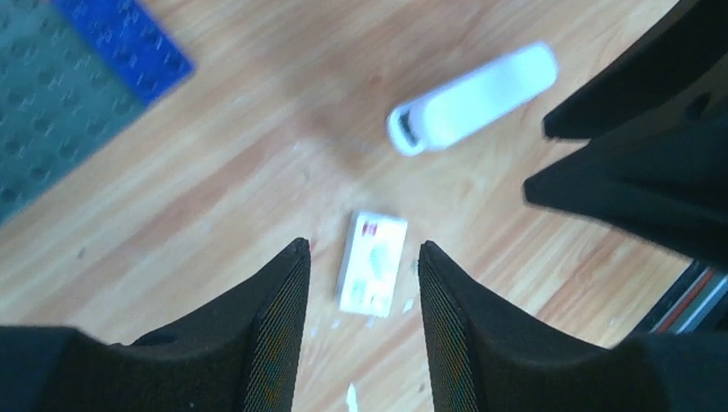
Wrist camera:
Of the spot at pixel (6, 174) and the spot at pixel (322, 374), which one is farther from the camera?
the spot at pixel (322, 374)
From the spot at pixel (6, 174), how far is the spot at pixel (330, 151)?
~16.1 centimeters
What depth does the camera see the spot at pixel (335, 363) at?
~29.3 centimeters
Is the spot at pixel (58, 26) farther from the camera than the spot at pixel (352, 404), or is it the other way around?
the spot at pixel (352, 404)
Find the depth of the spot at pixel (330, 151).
~28.6 centimeters
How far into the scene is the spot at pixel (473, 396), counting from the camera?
~7.3 centimeters
